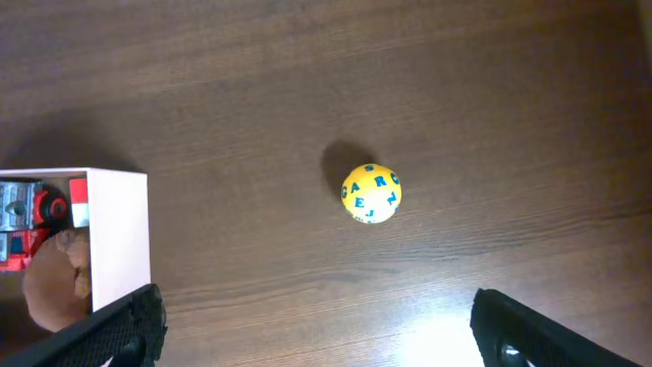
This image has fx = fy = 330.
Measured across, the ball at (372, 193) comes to 64 mm.
